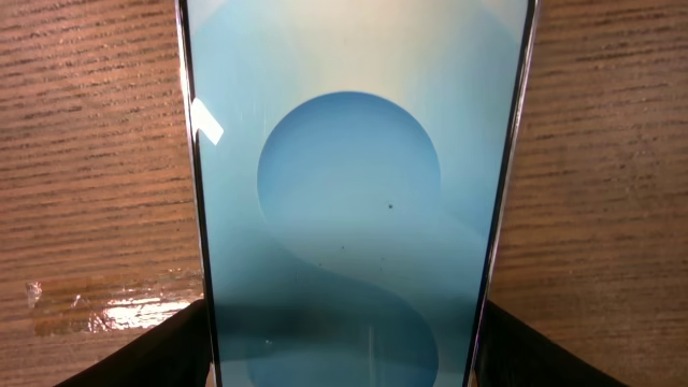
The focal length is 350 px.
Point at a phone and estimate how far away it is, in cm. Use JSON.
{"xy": [355, 95], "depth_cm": 7.6}
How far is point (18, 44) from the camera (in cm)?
7.8
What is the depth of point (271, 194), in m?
0.082
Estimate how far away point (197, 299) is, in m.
0.097
